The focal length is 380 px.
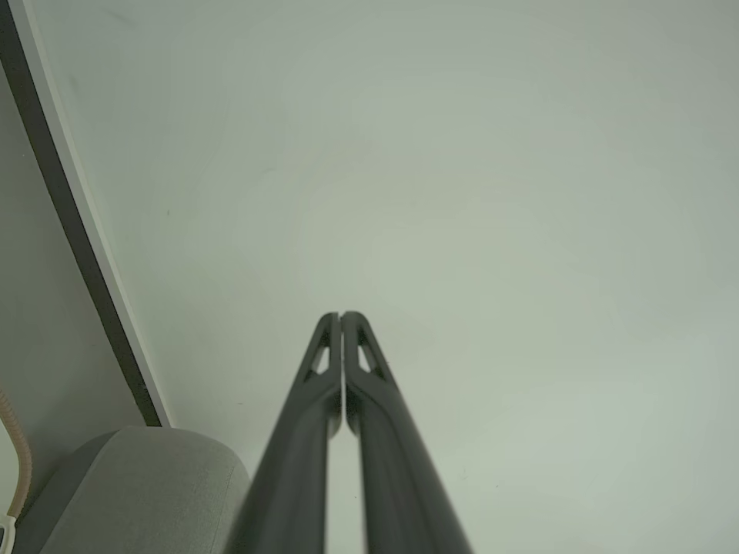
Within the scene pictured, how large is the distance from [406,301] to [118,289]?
564 millimetres

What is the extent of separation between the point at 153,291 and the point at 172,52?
423mm

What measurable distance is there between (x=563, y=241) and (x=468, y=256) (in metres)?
0.166

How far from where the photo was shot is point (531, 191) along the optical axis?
2.123 ft

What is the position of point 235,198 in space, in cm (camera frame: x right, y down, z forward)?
(-22.6, -13.3, 62.1)

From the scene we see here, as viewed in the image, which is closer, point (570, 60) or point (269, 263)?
point (570, 60)

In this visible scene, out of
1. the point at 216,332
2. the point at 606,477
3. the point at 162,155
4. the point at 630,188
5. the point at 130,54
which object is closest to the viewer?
the point at 130,54

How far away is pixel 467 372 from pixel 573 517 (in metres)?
0.753

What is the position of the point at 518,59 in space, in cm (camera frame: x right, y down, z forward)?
(20.7, -30.4, 54.9)

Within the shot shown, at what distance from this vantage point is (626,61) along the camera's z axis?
1.829 ft

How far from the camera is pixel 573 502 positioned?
1124mm

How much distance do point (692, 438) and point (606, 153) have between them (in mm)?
844

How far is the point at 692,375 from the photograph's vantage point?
2.853 ft

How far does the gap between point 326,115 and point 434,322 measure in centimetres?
43.7

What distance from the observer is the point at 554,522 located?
1180mm

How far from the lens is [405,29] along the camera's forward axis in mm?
520

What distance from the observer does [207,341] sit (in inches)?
30.31

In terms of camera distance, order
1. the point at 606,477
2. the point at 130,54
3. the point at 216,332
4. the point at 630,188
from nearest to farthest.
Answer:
the point at 130,54 < the point at 630,188 < the point at 216,332 < the point at 606,477

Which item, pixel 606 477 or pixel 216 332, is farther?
pixel 606 477

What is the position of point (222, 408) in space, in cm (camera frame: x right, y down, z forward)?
(-35.9, 32.5, 87.8)

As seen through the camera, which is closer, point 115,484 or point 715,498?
point 115,484

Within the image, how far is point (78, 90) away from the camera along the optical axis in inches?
20.49

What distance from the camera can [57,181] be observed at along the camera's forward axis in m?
0.579
